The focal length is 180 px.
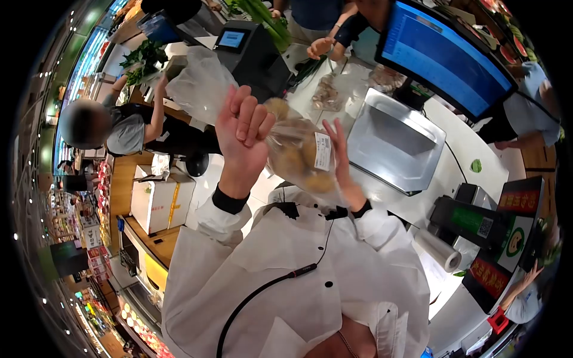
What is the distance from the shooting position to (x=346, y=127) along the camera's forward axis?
2.453 feet

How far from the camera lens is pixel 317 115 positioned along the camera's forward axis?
2.588ft

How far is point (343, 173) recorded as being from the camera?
344 mm

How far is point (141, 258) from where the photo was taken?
115.1 cm

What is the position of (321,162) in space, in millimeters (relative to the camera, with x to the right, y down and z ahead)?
(47, -32, 268)

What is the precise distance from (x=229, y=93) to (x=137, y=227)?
201.4 cm

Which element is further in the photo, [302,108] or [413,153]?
[302,108]

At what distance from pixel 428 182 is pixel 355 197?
14.89 inches

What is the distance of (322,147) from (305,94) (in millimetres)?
624

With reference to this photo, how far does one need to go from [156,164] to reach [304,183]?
1651 millimetres

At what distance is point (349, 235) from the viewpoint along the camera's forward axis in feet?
1.493

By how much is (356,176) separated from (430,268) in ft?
2.062

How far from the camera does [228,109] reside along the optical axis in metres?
0.224

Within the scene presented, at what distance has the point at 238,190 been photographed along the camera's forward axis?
0.939 feet

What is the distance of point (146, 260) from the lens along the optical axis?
1115mm

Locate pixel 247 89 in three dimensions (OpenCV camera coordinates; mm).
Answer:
(-58, -130, 224)

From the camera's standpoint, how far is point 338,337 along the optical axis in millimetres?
157

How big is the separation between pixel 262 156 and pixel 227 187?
7.8 cm

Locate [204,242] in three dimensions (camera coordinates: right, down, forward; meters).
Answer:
(-0.156, 0.108, 0.298)
